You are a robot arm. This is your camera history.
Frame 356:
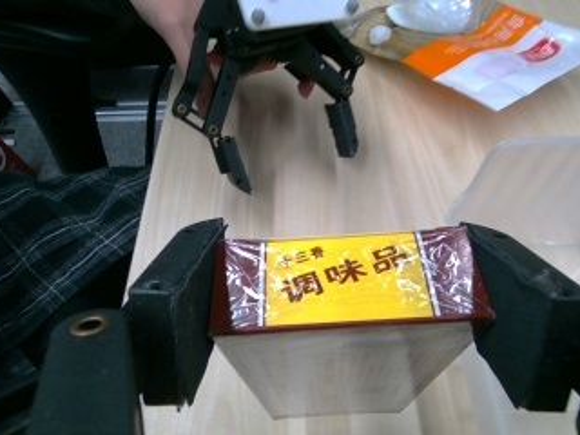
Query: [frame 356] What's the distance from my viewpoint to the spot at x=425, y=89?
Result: 36 centimetres
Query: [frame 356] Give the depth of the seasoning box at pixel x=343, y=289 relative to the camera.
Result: 8 centimetres
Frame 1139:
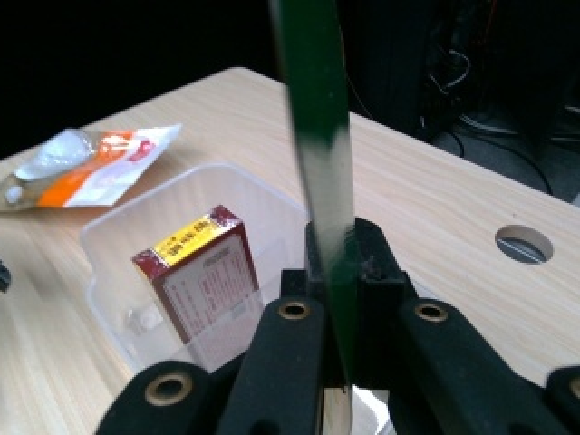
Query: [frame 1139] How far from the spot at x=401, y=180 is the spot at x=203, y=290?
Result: 29 centimetres
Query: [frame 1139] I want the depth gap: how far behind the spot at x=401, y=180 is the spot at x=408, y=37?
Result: 83 centimetres
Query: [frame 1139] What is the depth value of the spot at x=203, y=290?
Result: 23 centimetres
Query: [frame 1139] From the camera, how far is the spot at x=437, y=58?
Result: 142 centimetres
